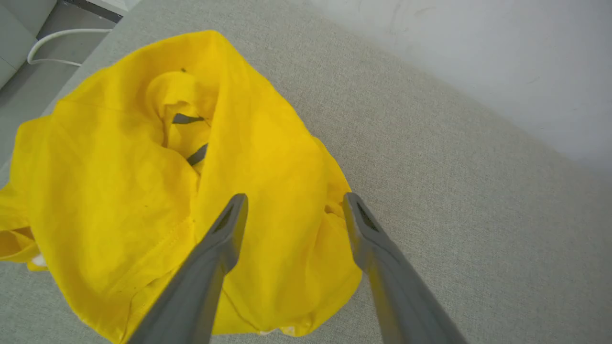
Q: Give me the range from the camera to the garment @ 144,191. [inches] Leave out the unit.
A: 5.7
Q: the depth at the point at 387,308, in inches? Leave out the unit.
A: 2.4
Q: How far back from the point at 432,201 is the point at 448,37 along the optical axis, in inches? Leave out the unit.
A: 4.3
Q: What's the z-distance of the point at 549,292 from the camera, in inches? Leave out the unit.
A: 9.7
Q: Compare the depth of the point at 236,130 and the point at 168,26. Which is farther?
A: point at 168,26
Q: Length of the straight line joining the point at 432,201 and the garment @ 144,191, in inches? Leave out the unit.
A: 10.2
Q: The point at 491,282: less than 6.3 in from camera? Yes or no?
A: no
